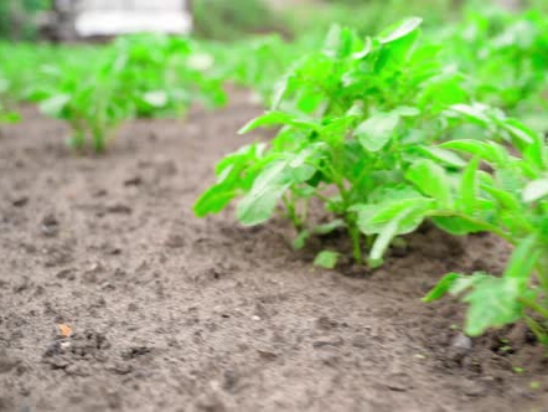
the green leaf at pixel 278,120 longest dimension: 9.5 centimeters
